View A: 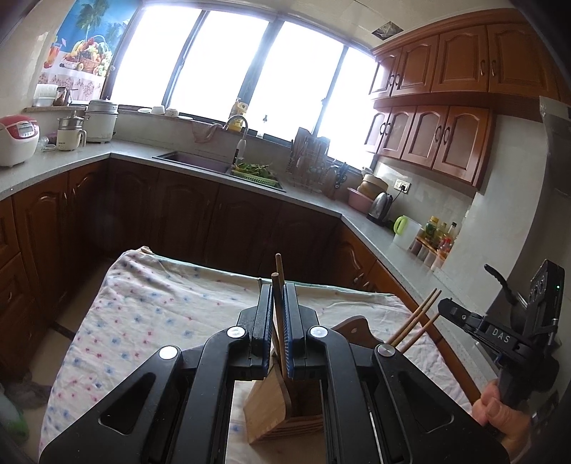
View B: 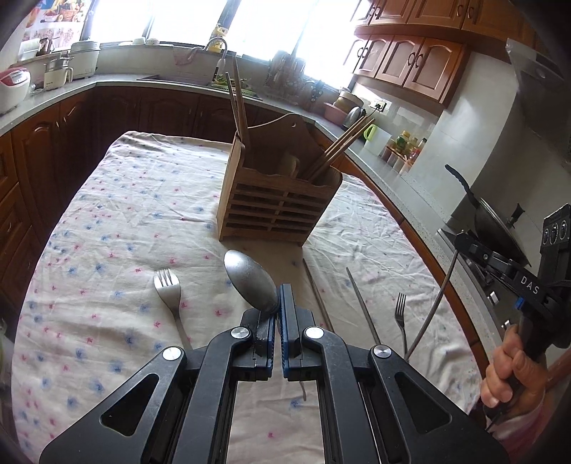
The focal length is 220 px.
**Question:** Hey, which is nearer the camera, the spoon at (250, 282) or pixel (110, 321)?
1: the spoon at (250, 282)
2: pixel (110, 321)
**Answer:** 1

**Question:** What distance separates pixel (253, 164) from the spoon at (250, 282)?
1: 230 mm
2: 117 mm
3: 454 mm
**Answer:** 1

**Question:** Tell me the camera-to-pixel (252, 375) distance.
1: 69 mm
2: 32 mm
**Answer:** 1

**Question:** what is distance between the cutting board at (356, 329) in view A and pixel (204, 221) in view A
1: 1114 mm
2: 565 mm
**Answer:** 1

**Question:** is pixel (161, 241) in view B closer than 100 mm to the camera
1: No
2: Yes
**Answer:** 1

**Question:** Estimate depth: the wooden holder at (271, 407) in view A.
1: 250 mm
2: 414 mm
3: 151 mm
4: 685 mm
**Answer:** 3

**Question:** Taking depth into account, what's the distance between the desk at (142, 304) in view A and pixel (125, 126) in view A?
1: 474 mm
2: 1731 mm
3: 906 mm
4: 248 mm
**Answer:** 2

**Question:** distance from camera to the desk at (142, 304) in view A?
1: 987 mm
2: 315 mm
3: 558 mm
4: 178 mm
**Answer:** 2

